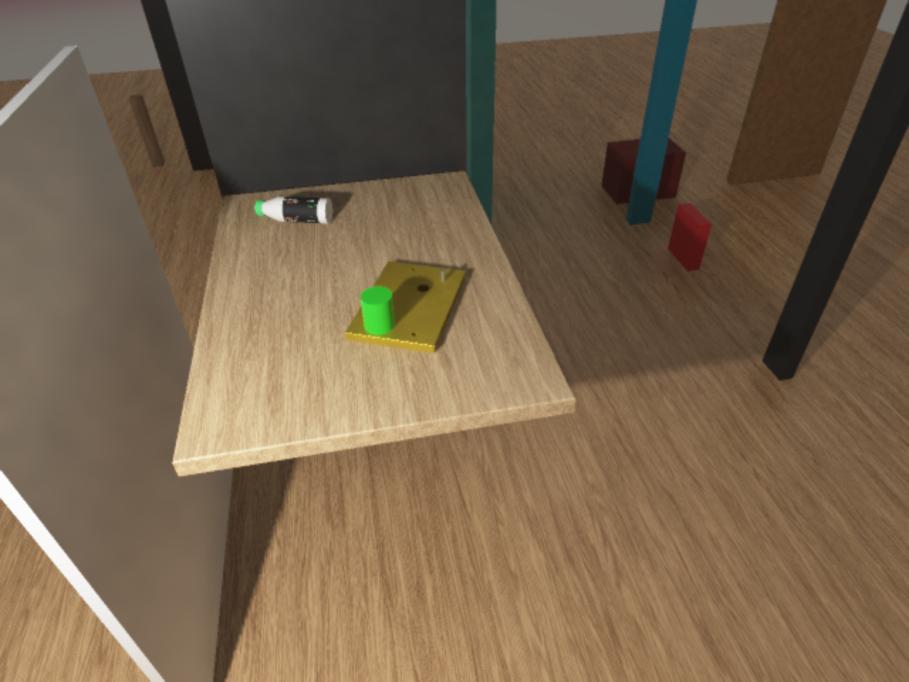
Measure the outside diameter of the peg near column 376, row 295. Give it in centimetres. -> 4.7 cm
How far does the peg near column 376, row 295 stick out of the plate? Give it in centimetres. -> 5.6 cm
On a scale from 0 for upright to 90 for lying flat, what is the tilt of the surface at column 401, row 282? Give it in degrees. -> 90°
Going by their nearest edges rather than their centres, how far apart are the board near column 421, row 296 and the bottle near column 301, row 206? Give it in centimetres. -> 19.4 cm
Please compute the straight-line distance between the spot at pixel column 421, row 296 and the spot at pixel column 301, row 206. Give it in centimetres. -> 35.5 cm
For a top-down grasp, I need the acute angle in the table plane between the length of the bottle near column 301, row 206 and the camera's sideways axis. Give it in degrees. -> 7°
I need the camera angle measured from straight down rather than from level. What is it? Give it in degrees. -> 50°
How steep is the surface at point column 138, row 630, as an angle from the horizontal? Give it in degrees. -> 90°
